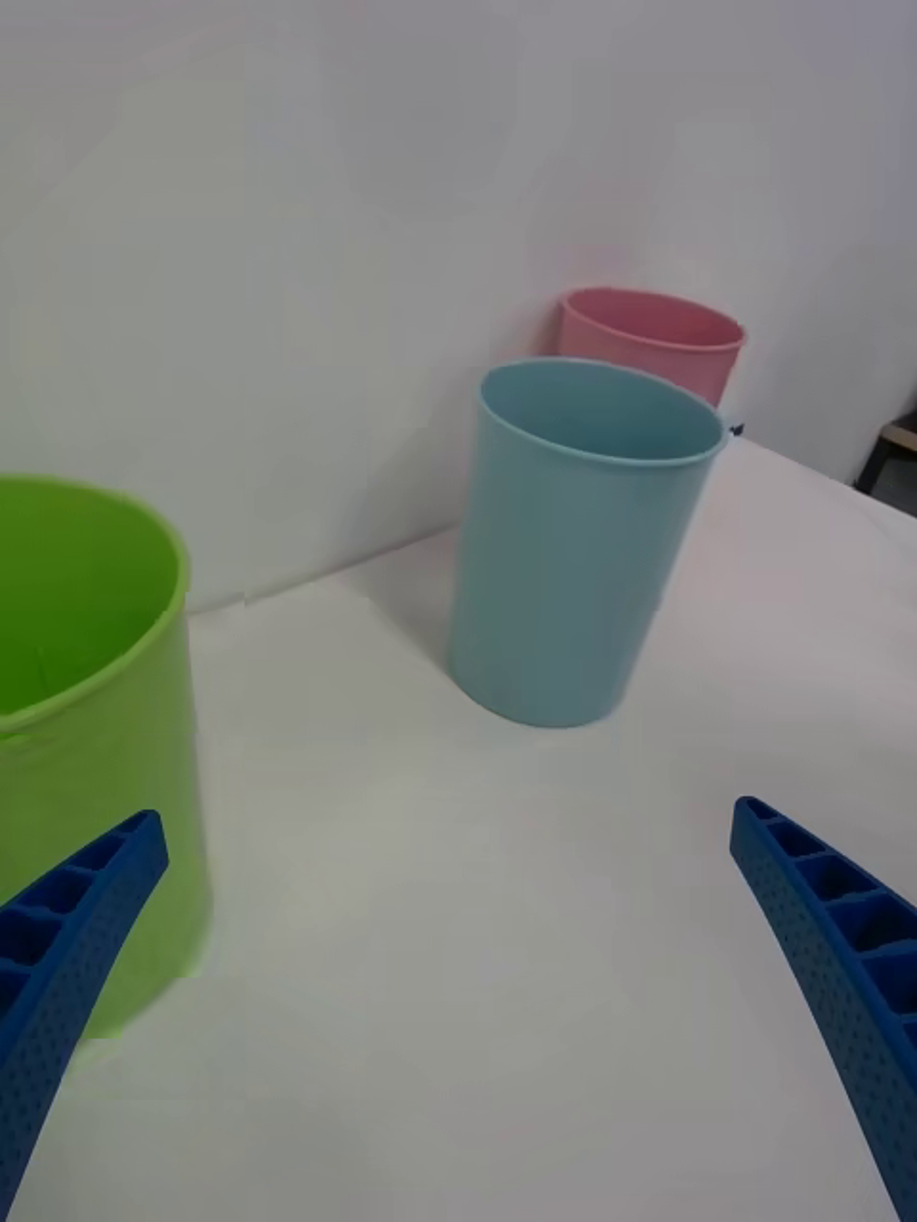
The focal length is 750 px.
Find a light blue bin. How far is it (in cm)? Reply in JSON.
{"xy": [562, 554], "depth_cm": 46.5}
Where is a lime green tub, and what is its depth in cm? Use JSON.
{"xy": [77, 726], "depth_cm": 24.4}
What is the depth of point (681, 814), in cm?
50.9
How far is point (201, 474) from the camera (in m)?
0.55
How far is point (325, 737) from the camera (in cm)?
53.0
